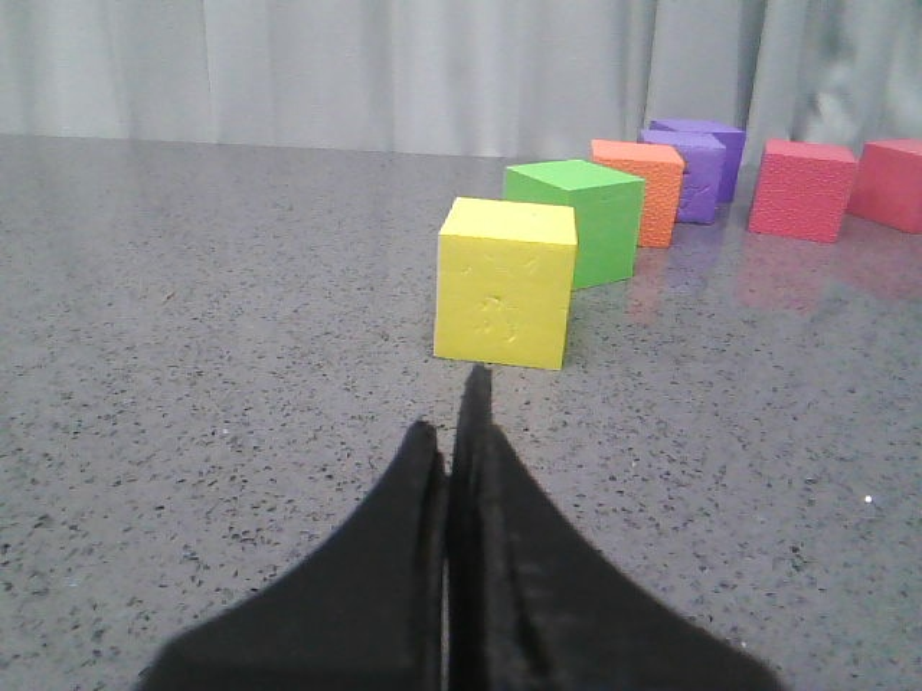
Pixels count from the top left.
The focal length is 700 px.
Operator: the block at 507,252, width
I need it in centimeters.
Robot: 5.9
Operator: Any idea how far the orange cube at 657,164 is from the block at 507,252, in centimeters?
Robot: 21.4
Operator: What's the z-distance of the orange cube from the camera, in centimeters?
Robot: 47.4
